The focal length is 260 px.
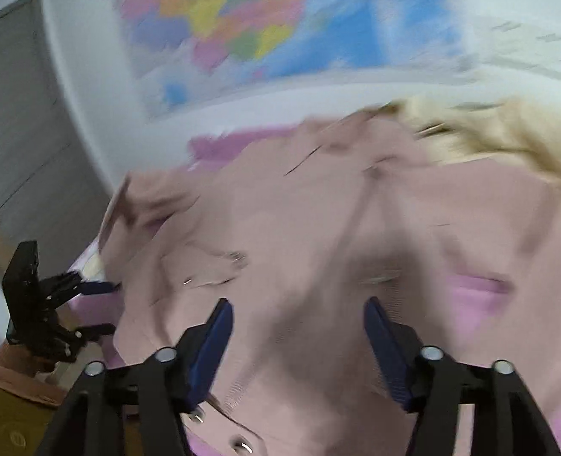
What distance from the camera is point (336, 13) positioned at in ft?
1.125

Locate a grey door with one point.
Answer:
(10, 132)

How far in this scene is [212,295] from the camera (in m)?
0.279

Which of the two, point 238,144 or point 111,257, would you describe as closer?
point 111,257

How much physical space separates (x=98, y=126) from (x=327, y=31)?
1.234 metres

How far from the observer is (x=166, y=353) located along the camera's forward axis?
7.5 cm

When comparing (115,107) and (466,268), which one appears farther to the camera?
(115,107)

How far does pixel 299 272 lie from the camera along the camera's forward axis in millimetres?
277

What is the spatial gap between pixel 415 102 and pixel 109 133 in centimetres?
127.6

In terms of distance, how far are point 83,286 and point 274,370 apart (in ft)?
1.014

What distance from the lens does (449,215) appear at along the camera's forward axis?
0.249 meters

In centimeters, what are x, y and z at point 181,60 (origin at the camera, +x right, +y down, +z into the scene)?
(-27.0, -44.9, 57.2)

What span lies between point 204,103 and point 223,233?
0.467 metres

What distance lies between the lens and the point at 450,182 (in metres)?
0.251

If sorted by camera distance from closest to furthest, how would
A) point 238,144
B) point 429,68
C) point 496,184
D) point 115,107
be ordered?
point 496,184 < point 429,68 < point 238,144 < point 115,107

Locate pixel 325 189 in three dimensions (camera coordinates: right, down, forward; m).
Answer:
(0.063, -0.055, 0.368)

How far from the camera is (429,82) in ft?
1.143

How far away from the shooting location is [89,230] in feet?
4.186
